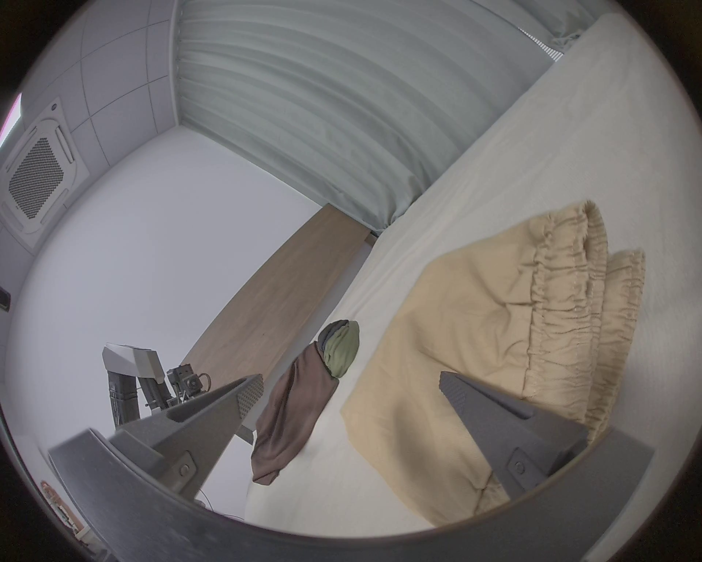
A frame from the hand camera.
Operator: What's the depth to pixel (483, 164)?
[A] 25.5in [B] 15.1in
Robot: [B]
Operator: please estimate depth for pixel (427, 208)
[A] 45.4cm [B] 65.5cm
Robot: [B]
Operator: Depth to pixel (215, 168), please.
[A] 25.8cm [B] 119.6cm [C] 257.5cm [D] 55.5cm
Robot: [B]
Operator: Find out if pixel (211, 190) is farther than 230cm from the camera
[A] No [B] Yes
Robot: [A]
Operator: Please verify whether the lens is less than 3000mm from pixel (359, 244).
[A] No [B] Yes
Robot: [B]
